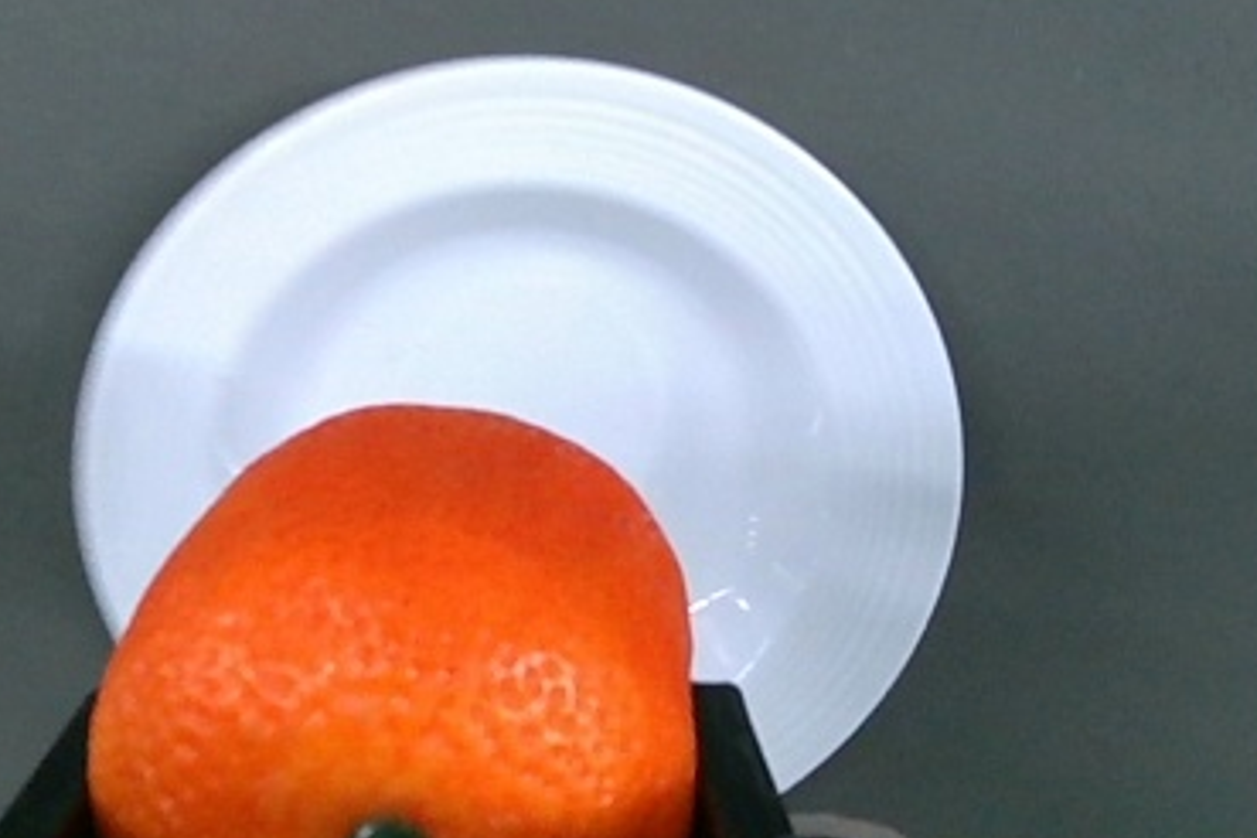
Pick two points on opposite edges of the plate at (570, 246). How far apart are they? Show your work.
Physical span ≈ 21.1 cm
Edges: (118, 291), (958, 484)
Apparent span = √((958 - 118)² + (484 - 291)²) = 862 px
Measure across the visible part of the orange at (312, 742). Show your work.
Physical span ≈ 5.9 cm
Edges: (90, 742), (693, 742)
Apparent span = 693 - 90 = 603 px
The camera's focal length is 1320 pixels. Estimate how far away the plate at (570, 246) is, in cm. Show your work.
Distance from the camera = focal length · physical span / apparent span = 1320 · 21.1 / 862 = 32.3 cm
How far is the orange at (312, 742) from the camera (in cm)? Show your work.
Distance from the camera = focal length · physical span / apparent span = 1320 · 5.9 / 603 = 12.9 cm
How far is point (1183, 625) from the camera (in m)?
0.378
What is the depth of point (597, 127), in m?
0.306
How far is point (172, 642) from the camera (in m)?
0.126
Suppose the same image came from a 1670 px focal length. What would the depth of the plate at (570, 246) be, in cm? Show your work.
Distance from the camera = focal length · physical span / apparent span = 1670 · 21.1 / 862 = 40.9 cm
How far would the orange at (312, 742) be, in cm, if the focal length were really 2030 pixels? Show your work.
Distance from the camera = focal length · physical span / apparent span = 2030 · 5.9 / 603 = 19.9 cm
